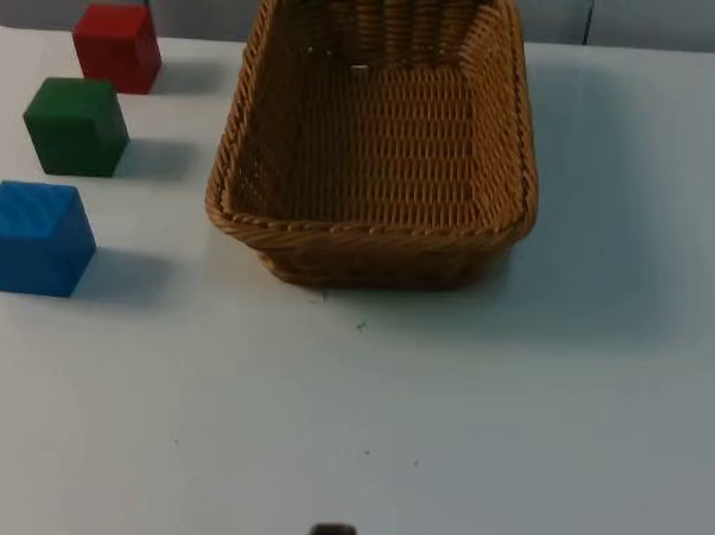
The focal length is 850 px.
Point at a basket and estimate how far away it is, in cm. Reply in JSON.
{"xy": [374, 167], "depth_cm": 61.6}
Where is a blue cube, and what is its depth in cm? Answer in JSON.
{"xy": [31, 233], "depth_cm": 50.2}
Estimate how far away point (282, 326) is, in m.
0.522
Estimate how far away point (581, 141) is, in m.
0.647
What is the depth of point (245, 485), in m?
0.448
